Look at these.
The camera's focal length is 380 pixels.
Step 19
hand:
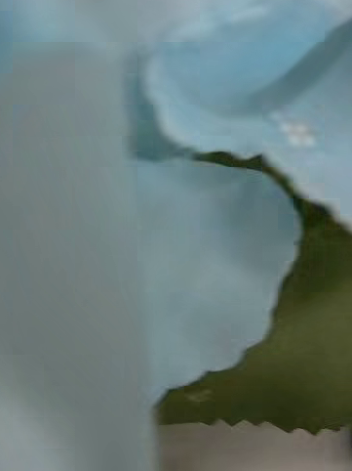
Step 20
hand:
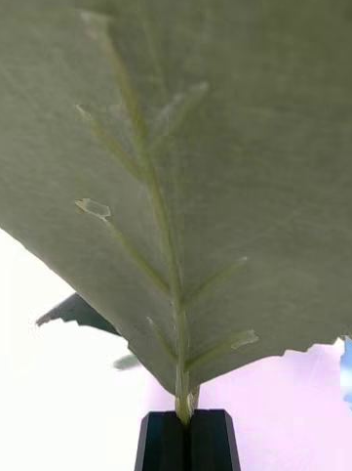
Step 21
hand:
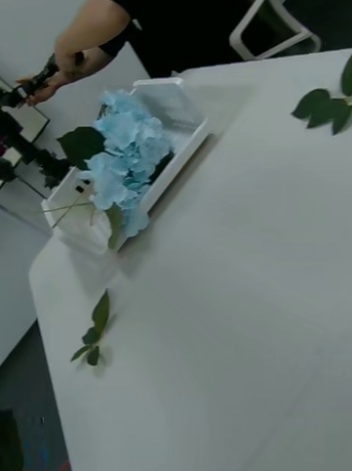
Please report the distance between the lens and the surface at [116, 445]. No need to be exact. 48 cm.
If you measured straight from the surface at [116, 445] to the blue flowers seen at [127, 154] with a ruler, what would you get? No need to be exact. 47 cm.
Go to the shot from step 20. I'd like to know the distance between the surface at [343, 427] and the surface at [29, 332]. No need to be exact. 24 cm.
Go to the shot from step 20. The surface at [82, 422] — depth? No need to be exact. 26 cm.
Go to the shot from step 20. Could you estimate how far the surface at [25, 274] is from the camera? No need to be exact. 35 cm.
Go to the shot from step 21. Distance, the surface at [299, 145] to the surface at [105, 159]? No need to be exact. 33 cm.
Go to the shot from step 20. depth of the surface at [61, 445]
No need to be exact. 26 cm.
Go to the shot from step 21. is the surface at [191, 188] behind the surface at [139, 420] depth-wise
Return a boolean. True
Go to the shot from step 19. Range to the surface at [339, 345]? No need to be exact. 9 cm.
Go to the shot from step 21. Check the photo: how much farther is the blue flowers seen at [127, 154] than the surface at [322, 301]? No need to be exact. 33 cm.
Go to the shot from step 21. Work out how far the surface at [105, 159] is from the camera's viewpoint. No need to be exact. 68 cm.
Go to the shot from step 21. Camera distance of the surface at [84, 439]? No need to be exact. 53 cm.
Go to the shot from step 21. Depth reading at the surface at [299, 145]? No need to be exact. 54 cm.
